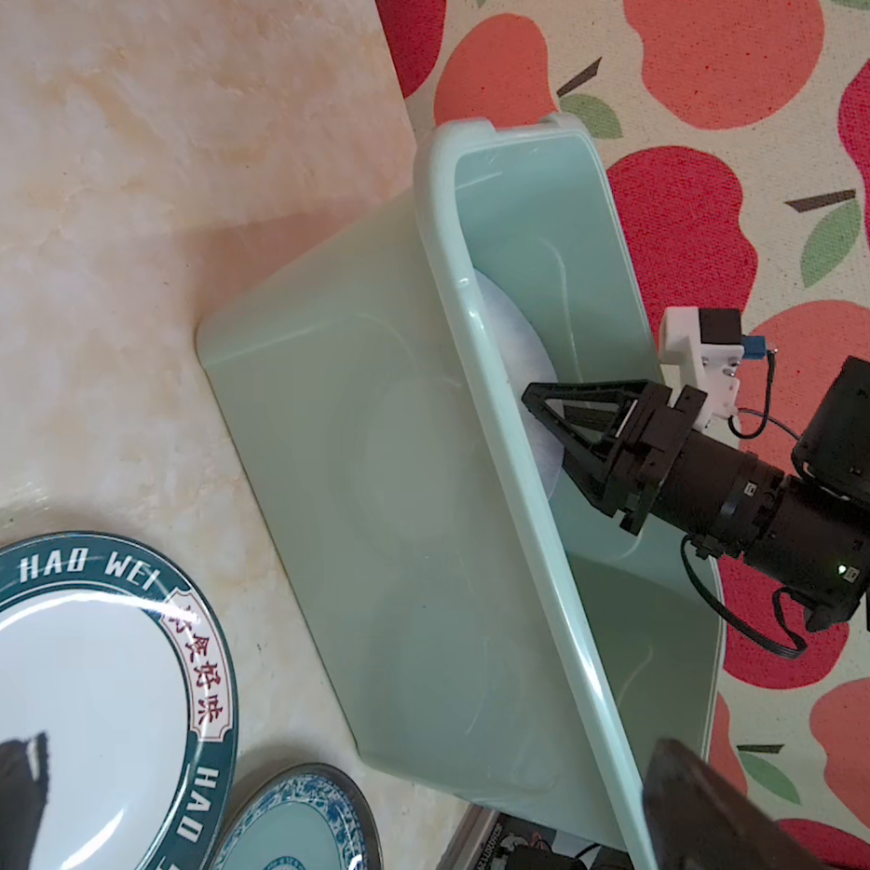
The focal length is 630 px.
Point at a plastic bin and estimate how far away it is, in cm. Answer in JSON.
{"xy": [518, 639], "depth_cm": 29.1}
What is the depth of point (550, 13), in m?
0.602
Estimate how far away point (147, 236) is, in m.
0.366
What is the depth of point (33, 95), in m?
0.329
